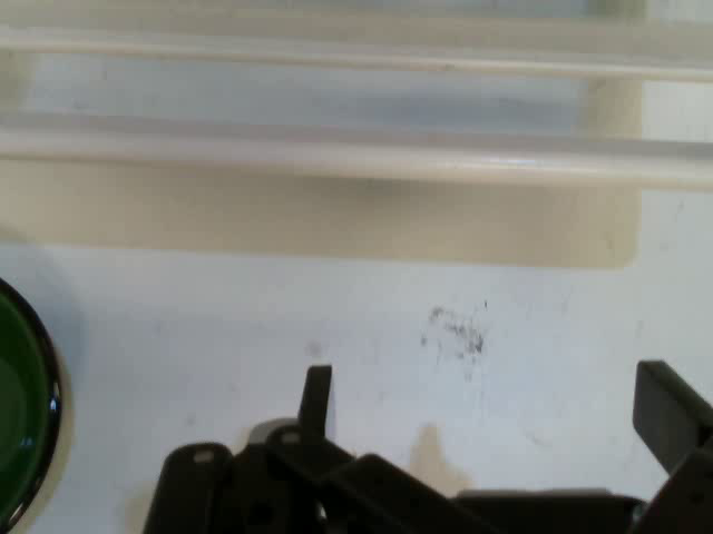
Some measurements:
Less than 800 mm from the camera: is that where the spot at (271, 343) is? Write 1 for yes and 0 for no.
1
Can you tell how far the spot at (129, 359) is from the camera in millimetres?
~379 mm
How far away does the spot at (531, 37) sit from the point where this was shot in millimetres?
~255 mm
